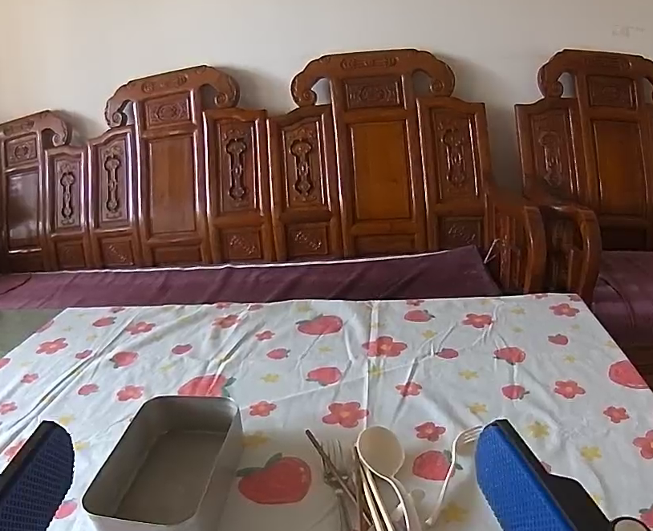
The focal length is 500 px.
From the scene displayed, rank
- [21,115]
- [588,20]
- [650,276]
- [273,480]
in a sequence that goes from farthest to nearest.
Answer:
1. [21,115]
2. [588,20]
3. [650,276]
4. [273,480]

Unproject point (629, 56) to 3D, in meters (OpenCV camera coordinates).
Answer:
(1.027, -0.701, 1.322)

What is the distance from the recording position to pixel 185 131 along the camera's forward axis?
1600 millimetres

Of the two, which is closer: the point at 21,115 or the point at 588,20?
the point at 588,20

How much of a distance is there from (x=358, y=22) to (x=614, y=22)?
89.4cm

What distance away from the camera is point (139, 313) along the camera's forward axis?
95.3cm

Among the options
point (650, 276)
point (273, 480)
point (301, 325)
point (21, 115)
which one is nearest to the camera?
point (273, 480)

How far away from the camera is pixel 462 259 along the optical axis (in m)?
1.401

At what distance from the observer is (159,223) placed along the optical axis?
5.399ft

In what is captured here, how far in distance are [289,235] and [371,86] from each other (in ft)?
1.796

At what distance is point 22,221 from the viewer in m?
1.750

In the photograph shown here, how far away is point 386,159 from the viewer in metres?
1.512

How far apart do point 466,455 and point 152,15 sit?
1.704m

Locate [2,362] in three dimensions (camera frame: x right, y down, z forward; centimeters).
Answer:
(-60.6, 17.8, 77.4)

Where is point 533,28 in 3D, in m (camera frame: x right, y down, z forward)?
(0.692, -0.776, 1.391)

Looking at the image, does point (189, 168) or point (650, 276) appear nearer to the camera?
point (650, 276)

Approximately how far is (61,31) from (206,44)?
64.2 cm

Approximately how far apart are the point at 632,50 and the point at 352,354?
147.4cm

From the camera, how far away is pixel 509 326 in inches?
30.71

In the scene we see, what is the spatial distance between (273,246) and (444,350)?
0.947 meters

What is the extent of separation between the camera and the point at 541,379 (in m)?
0.624

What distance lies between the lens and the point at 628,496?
0.397 metres

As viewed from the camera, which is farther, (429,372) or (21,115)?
(21,115)
